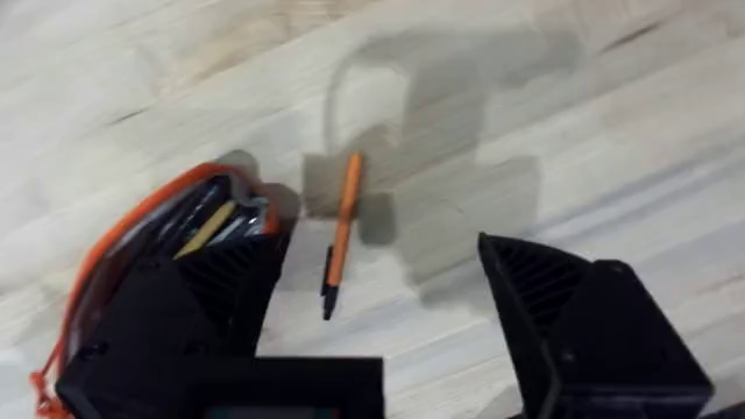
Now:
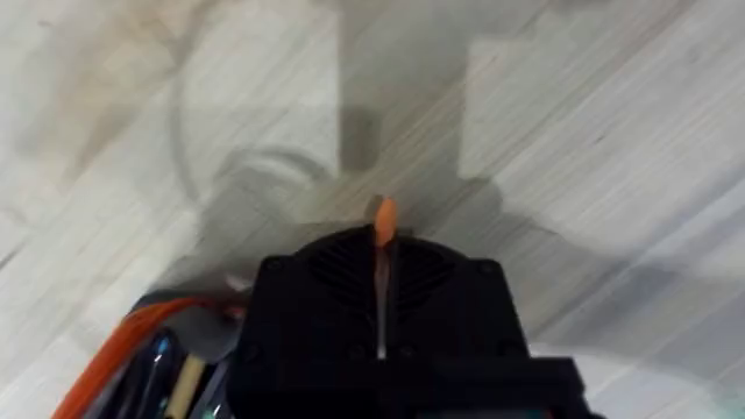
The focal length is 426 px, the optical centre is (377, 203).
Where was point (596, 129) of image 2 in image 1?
[504, 158]
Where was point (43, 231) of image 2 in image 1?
[166, 103]
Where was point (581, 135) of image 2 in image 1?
[494, 158]
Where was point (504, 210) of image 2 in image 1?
[438, 187]
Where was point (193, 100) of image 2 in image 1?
[285, 60]
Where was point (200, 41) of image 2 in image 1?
[302, 31]
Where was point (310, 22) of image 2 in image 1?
[364, 42]
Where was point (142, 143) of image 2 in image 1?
[246, 74]
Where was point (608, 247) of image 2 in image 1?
[493, 233]
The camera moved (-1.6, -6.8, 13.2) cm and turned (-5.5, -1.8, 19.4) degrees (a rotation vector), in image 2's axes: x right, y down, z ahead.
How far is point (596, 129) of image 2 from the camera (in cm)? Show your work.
Same point in image 1: (504, 158)
Lens distortion: small
With the camera's turn undone = (504, 158) rotated by (5.5, 1.8, -19.4) degrees = (491, 73)
Disparity in x = 491 − 596 = -105 px
Pixels from centre = 491 − 377 = 114 px
Depth = (focal length × move right − pixels from centre × move ahead) ÷ disparity = (426 × (-1.6) − 114 × 13.2) ÷ (-105) = (-681.6 − 1504.8) ÷ (-105) = -2186.4 ÷ (-105) = 20.8 cm
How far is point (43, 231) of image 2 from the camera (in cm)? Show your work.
Same point in image 1: (166, 103)
Lens distortion: small
With the camera's turn undone = (166, 103) rotated by (5.5, 1.8, -19.4) degrees = (150, 136)
Disparity in x = 150 − 43 = 107 px
Pixels from centre = 150 − 377 = -227 px
Depth = (focal length × move right − pixels from centre × move ahead) ÷ disparity = (426 × (-1.6) − (-227) × 13.2) ÷ 107 = (-681.6 − (-2996.4)) ÷ 107 = 2314.8 ÷ 107 = 21.6 cm
